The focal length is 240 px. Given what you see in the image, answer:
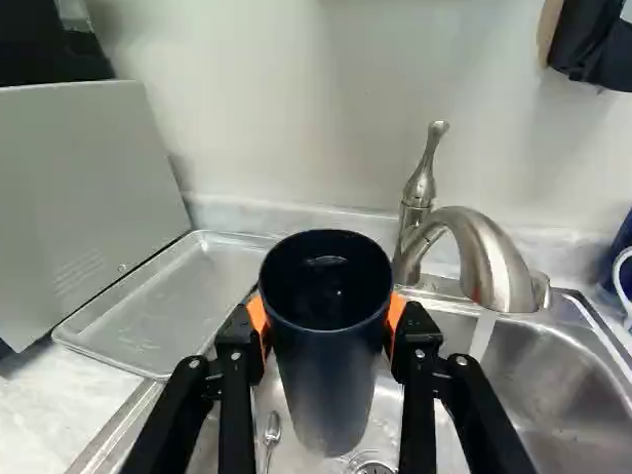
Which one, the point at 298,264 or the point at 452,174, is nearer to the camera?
the point at 298,264

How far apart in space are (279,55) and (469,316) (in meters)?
0.535

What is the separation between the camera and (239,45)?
1.423ft

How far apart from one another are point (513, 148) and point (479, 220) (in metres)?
0.283

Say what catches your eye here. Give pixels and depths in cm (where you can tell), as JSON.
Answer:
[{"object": "spoon", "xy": [272, 431], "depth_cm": 41.9}, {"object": "faucet", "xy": [490, 262], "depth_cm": 18.5}, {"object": "dark blue cup", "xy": [332, 387]}, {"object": "sink", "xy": [562, 377], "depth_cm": 33.2}]

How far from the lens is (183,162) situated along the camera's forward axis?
583 millimetres

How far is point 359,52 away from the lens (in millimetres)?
391

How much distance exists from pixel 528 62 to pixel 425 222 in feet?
0.929

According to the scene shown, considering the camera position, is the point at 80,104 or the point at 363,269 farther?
the point at 80,104

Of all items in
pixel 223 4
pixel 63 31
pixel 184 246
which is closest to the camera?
pixel 63 31

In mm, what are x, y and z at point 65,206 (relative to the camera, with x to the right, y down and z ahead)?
(-350, -42, 351)

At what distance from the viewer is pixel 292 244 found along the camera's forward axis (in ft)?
0.479

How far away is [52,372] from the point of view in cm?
31.6

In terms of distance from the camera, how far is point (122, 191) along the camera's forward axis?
16.75 inches

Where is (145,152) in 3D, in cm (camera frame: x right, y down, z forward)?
(-30.6, -15.1, 45.6)

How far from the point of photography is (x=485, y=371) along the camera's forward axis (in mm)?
409

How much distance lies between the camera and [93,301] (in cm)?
39.5

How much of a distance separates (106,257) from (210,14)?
0.438 meters
